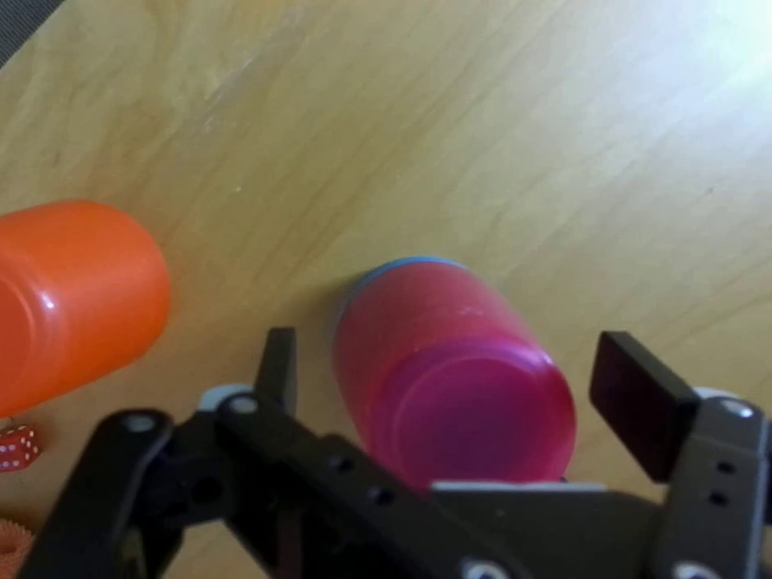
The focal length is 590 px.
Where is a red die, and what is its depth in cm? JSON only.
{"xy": [11, 449], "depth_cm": 25.0}
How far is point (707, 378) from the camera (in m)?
0.262
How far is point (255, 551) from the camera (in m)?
0.112
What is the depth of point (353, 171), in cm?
24.7
